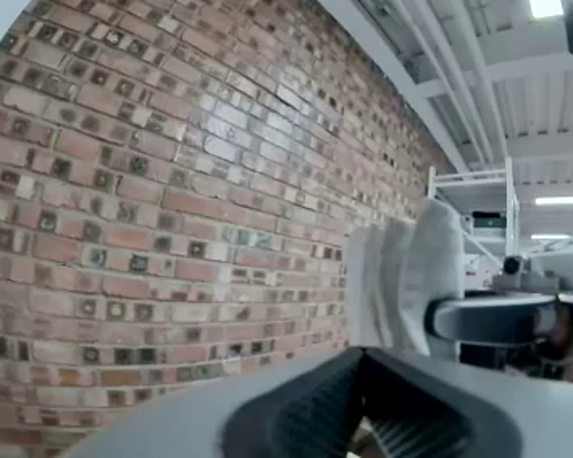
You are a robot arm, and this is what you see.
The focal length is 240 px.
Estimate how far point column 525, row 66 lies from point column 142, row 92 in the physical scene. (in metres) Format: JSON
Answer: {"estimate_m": 2.079}
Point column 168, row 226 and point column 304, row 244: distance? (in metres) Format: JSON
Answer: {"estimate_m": 0.483}
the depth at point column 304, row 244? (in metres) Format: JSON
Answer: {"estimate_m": 0.941}
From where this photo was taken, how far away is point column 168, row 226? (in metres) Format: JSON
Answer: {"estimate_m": 0.662}
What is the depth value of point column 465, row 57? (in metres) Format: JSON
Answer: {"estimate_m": 1.237}
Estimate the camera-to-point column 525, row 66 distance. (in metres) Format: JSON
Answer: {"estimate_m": 0.927}
